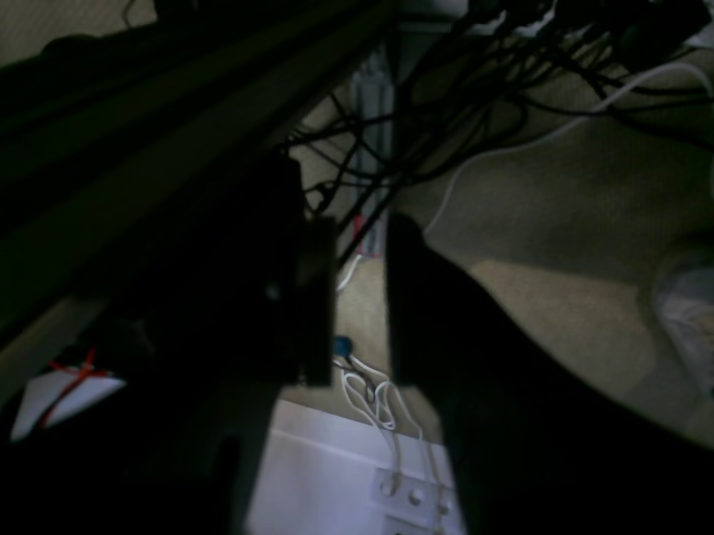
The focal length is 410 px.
Q1. Estimate the distance that separates the point at x=682, y=203 and the point at x=625, y=154. Measure in millimeters.
A1. 128 mm.

Q2. What's the depth of the point at x=625, y=154 in this frame, in millimeters?
A2. 622 mm.

Q3. Which one is farther, camera-wise: the point at x=682, y=203 or the point at x=592, y=299?
A3. The point at x=592, y=299.

Q4. Please tell me the depth of the point at x=698, y=271 as seen from the camera. Measure in millimeters.
A4. 645 mm.

Q5. How far into the scene is the point at x=705, y=377, counting from the camera, in millimeters?
A5. 694 mm.

Q6. Report the point-to-point distance between the point at x=698, y=271 and the point at x=705, y=377. Measure in millimeters.
A6. 198 mm.

Q7. what is distance of the point at x=593, y=261 to the camera
Measure in millimeters.
A7. 730 mm.

Q8. Is the separation between the point at x=703, y=96 and the camera under 1000 mm?
A8. Yes.

